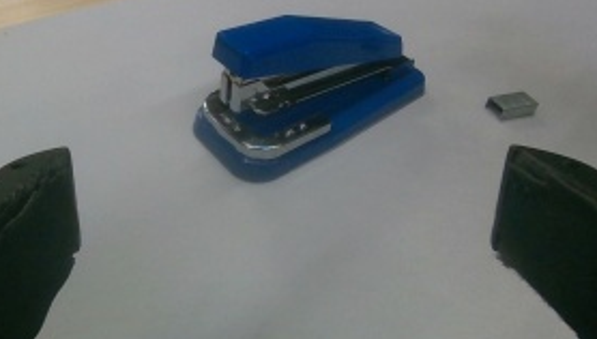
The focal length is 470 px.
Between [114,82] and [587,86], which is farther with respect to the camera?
[587,86]

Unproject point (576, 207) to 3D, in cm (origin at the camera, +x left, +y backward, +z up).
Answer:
(-4.1, -7.6, -0.5)

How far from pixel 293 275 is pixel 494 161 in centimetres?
12.5

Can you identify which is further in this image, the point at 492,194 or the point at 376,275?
the point at 492,194

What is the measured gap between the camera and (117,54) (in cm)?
27.4

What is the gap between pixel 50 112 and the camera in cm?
22.8

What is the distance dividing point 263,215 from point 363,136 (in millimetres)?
77

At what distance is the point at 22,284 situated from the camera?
2.70 inches

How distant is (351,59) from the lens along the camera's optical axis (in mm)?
232

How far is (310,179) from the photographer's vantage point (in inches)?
8.59

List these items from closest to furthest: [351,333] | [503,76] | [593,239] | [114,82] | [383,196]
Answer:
[593,239]
[351,333]
[383,196]
[114,82]
[503,76]

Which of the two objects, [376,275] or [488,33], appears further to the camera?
[488,33]

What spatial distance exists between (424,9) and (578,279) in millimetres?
325

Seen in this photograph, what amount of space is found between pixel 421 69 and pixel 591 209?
238 millimetres

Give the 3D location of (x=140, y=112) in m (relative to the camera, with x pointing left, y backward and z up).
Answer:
(0.084, -0.237, 0.030)

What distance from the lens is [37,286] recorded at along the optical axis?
0.073 metres

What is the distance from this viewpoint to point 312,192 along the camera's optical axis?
213 millimetres

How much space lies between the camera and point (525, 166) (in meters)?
0.082

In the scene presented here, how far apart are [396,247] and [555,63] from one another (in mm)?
209

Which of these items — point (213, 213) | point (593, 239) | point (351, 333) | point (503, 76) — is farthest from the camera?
point (503, 76)

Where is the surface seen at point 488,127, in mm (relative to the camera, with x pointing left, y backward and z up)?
(-101, -265, 23)

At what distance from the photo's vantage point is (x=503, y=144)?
0.836 ft

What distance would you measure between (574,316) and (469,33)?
0.303 metres
